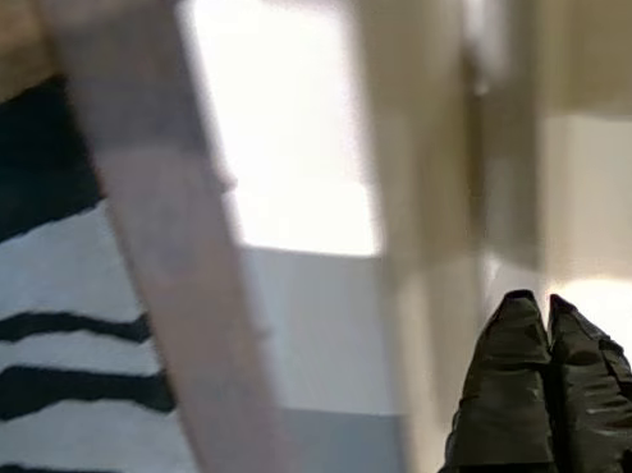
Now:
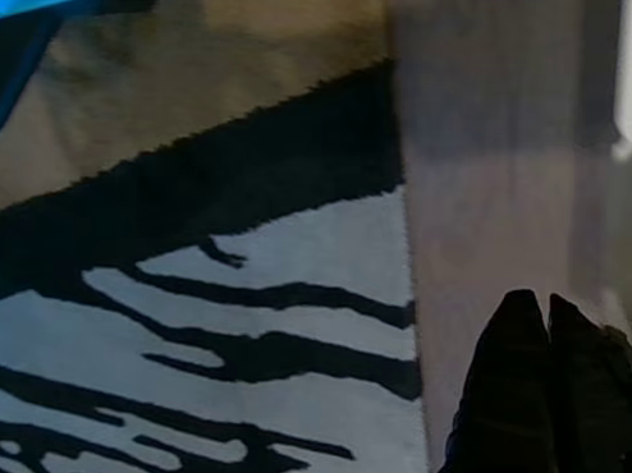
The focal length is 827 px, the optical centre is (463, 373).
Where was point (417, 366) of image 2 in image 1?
[163, 378]
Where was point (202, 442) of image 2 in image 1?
out of view
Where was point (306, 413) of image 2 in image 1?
[68, 443]
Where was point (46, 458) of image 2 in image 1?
out of view
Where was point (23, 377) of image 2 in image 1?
out of view
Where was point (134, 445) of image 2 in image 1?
out of view
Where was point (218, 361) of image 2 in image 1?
out of view
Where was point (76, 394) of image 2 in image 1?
out of view
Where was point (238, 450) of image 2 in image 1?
out of view
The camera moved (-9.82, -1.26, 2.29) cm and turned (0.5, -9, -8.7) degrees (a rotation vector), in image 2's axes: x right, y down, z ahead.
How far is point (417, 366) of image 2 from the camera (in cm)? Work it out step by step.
Same point in image 1: (163, 378)
Lens distortion: small
Without the rotation = (163, 378) rotated by (-0.5, 9, 8.7) degrees = (305, 351)
Disparity in x = 305 - 417 = -112 px
Pixels from centre = 305 - 463 = -158 px
Depth = (focal length · move right - pixels from centre · move ahead) / disparity = (827 · (-9.82) - (-158) · 2.29) / (-112) = (-8121.14 - (-361.82)) / (-112) = -7759.32 / (-112) = 69.3 cm
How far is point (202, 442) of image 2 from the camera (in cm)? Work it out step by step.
Same point in image 1: out of view, so can't triangulate
Depth by eye ≈ 85.9 cm
